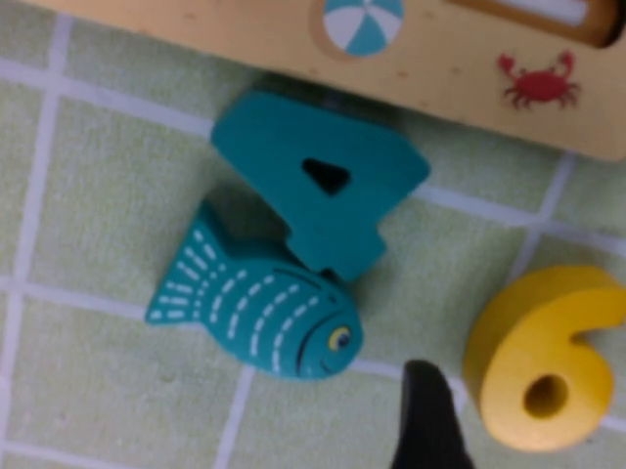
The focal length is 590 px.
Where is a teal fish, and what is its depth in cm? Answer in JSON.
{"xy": [259, 308], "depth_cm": 13.2}
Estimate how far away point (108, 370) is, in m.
0.151
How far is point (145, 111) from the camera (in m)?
0.130
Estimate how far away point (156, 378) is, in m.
0.153
